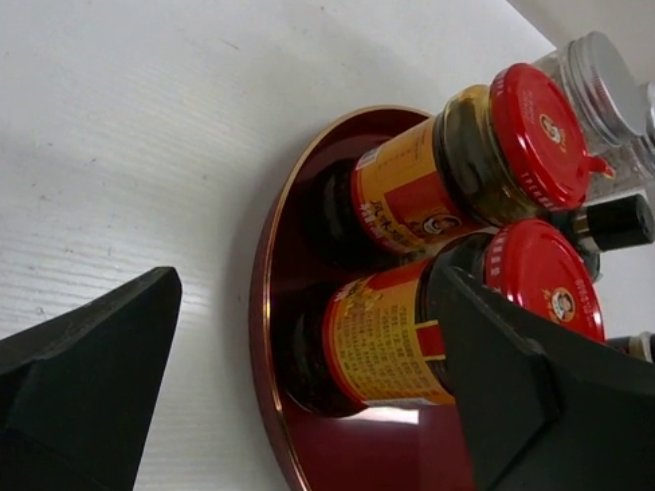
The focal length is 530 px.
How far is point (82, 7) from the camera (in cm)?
24.7
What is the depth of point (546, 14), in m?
0.663
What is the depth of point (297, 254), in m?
0.282
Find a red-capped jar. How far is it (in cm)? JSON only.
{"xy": [502, 158], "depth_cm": 20.3}
